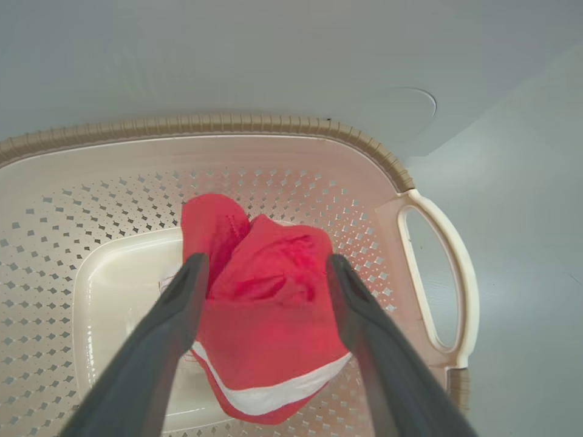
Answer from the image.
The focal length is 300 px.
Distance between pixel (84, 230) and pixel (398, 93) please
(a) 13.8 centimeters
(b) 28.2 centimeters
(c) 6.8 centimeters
(b)

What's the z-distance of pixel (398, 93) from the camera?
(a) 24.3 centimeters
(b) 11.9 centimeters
(a)

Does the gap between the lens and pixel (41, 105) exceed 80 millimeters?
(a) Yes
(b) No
(a)

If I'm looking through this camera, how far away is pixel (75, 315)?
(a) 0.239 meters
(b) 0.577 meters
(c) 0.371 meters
(a)

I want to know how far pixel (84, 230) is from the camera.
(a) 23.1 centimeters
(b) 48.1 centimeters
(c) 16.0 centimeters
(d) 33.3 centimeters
(a)

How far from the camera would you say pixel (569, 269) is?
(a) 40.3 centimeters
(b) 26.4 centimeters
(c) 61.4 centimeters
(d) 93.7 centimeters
(a)

